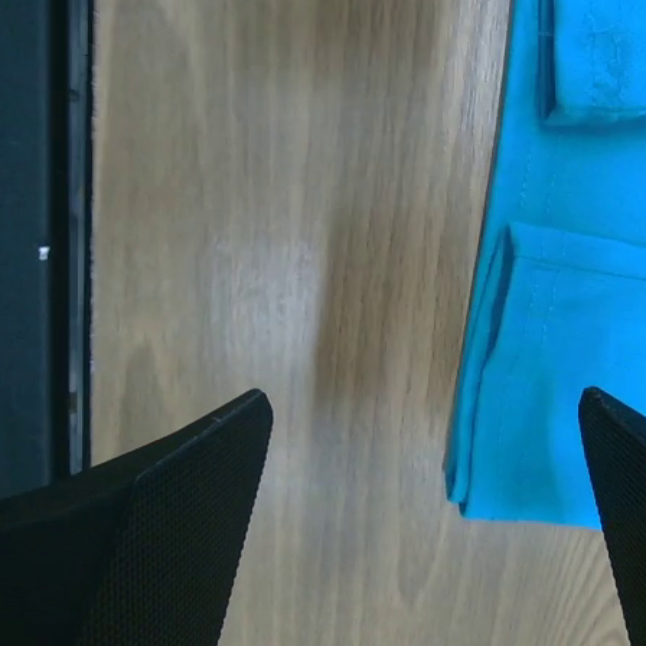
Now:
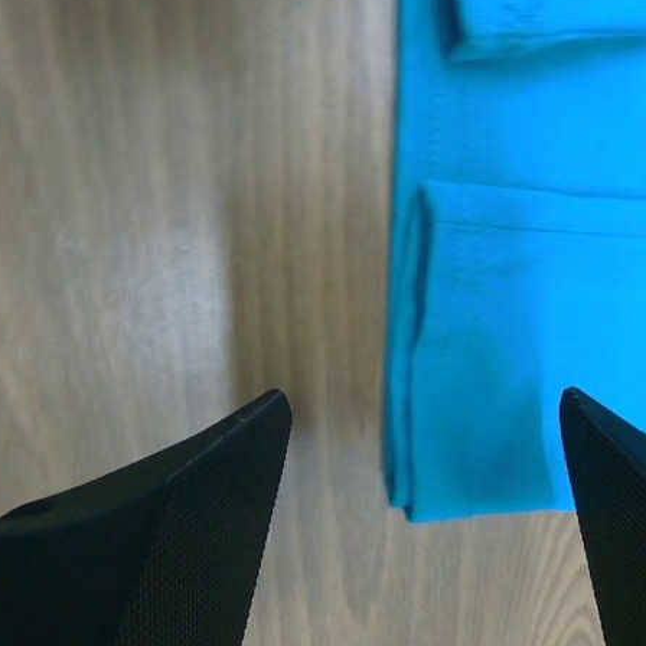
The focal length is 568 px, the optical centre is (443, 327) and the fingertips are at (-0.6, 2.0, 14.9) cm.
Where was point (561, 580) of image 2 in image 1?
[596, 601]
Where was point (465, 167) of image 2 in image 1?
[548, 214]
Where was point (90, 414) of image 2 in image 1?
[212, 384]
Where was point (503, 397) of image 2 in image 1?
[561, 416]
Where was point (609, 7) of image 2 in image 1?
out of view
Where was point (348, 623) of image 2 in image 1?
[396, 606]
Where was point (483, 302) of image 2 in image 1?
[552, 330]
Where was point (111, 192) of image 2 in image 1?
[258, 207]
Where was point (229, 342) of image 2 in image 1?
[330, 340]
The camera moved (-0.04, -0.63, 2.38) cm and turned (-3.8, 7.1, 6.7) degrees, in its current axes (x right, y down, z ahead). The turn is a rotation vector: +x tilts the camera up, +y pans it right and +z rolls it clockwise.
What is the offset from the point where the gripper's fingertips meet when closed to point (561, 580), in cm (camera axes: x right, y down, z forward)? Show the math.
In image 1: (596, 601)
Lens distortion: small
With the camera's turn undone = (596, 601) rotated by (3.8, -7.1, -6.7) degrees = (546, 535)
Disparity in y = 535 − 580 = -45 px
Pixels from centre = 535 − 327 = 208 px
Depth = (focal length × move down − pixels from centre × move ahead) / disparity = (568 × (-0.63) − 208 × 2.38) / (-45) = (-357.84 − 495.04) / (-45) = -852.88 / (-45) = 19.0 cm
Right of the camera = (x − centre x) × depth / focal length = (561 − 443) × 19.0 / 568 = 3.9 cm
Down from the camera = (y − centre y) × depth / focal length = (580 − 327) × 19.0 / 568 = 8.5 cm
From the fingertips = (right, down, depth) − fingertips = (3.9, 8.5, 19.0) − (-0.6, 2.0, 14.9) = (4.5, 6.5, 4.1) cm
Between the fingers? no
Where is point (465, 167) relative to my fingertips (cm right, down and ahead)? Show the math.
In image 1: (548, 214)
Lens distortion: small
With the camera's turn undone = (548, 214) rotated by (3.8, -7.1, -6.7) degrees = (462, 169)
Disparity in x = 462 − 465 = -3 px, too small to triangulate
Depth by eye ≈ 14.9 cm
Right of the camera = (x − centre x) × depth / focal length = (465 − 443) × 14.9 / 568 = 0.6 cm
Down from the camera = (y − centre y) × depth / focal length = (167 − 327) × 14.9 / 568 = -4.2 cm
From the fingertips = (right, down, depth) − fingertips = (0.6, -4.2, 14.9) − (-0.6, 2.0, 14.9) = (1.2, -6.2, 0.0) cm
Between the fingers? no
